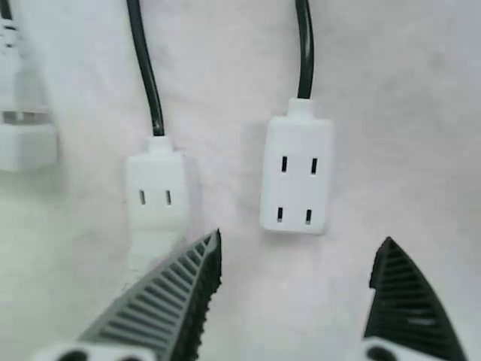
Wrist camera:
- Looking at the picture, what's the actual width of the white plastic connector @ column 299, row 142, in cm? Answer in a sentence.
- In reality, the white plastic connector @ column 299, row 142 is 2.9cm wide.
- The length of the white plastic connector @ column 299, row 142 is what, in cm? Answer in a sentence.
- Taking its longest dimension, the white plastic connector @ column 299, row 142 measures about 5.8cm.
